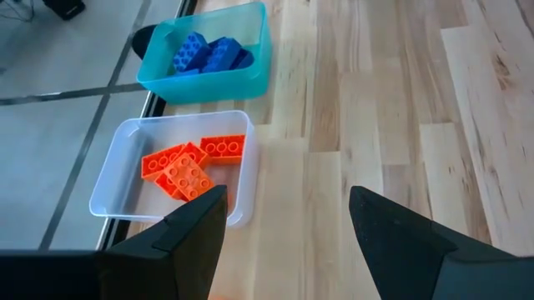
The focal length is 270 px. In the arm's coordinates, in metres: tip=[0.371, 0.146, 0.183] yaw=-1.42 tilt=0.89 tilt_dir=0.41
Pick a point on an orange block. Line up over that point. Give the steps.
Orange block: pixel (223, 147)
Spot straight below the gripper: (337, 258)
Gap right in the image ≈ -0.124 m
Gap up in the image ≈ 0.135 m
Image right, in the arm's axes = (cos(yaw), sin(yaw)) = (cos(-1.42), sin(-1.42)) = (0.150, -0.989)
Image up, in the arm's axes = (-sin(yaw), cos(yaw)) = (0.989, 0.150)
Move = gap right × image right + gap up × image up = -0.124 × (0.150, -0.989) + 0.135 × (0.989, 0.150) = (0.115, 0.143) m
New position = tip + move = (0.371, 0.146) + (0.115, 0.143) = (0.486, 0.289) m
Length of the move = √(0.115² + 0.143²) = 0.184 m
Lined up to begin with (within 0.02 m)? 0.184 ≥ 0.02, so no
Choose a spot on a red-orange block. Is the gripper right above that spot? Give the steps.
Red-orange block: pixel (195, 155)
Spot straight below the gripper: (337, 258)
Gap right in the image ≈ -0.147 m
Gap up in the image ≈ 0.115 m
Image right, in the arm's axes = (cos(yaw), sin(yaw)) = (cos(-1.42), sin(-1.42)) = (0.150, -0.989)
Image up, in the arm's axes = (-sin(yaw), cos(yaw)) = (0.989, 0.150)
Move = gap right × image right + gap up × image up = -0.147 × (0.150, -0.989) + 0.115 × (0.989, 0.150) = (0.092, 0.163) m
New position = tip + move = (0.371, 0.146) + (0.092, 0.163) = (0.463, 0.309) m
Length of the move = √(0.092² + 0.163²) = 0.187 m
Lined up (within 0.02 m)? 0.187 ≥ 0.02, so no
